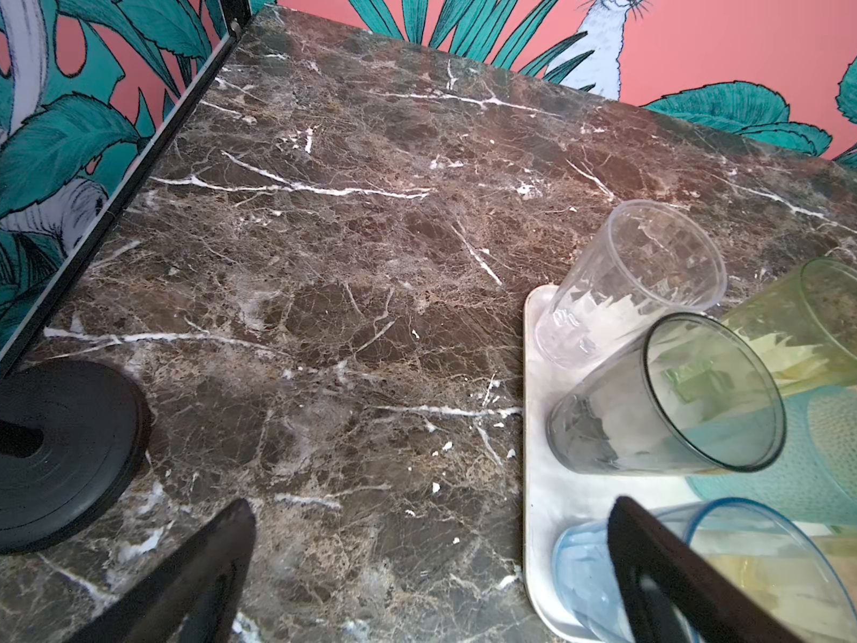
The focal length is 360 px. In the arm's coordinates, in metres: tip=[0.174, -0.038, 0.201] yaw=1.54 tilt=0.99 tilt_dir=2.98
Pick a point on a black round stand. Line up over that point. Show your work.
Black round stand: at (4, 503)
Where the gripper would land: (374, 523)
Gap right in the picture: about -0.224 m
Gap up in the picture: about 0.009 m
Picture right, in the arm's axes = (cos(yaw), sin(yaw)) = (cos(1.54), sin(1.54)) = (0.031, 1.000)
Picture up, in the arm's axes = (-sin(yaw), cos(yaw)) = (-1.000, 0.031)
Move = gap right * picture right + gap up * picture up = -0.224 * (0.031, 1.000) + 0.009 * (-1.000, 0.031) = (-0.016, -0.224) m
Goal = tip + move = (0.174, -0.038) + (-0.016, -0.224) = (0.158, -0.262) m
Distance to move = sqrt((-0.016)^2 + (-0.224)^2) = 0.225 m
Lined up already (within 0.02 m)? 0.225 >= 0.02, so no
